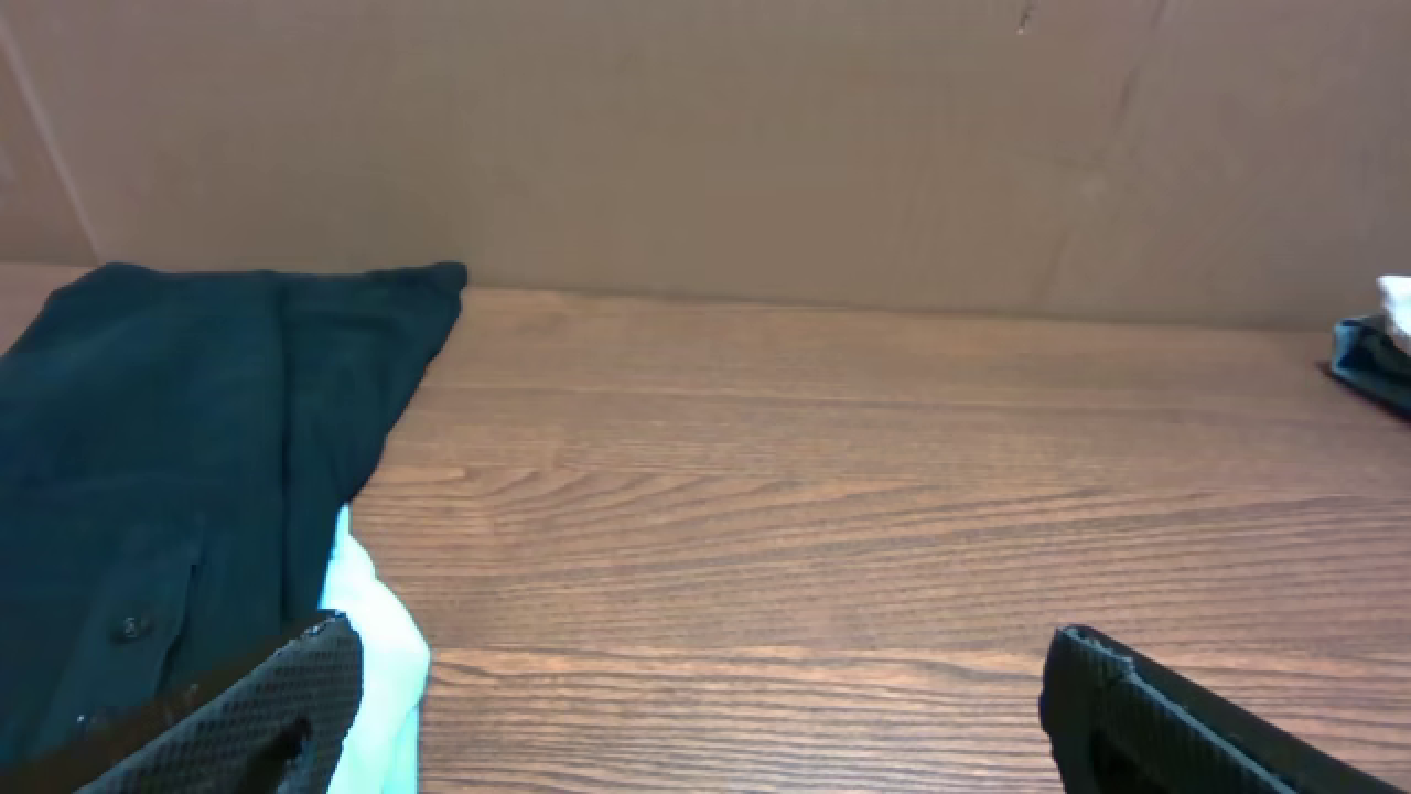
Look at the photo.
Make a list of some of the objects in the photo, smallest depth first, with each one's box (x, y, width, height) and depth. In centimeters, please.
white cloth: [320, 505, 110, 289]; 24.5 cm
dark green garment: [0, 262, 467, 503]; 33.9 cm

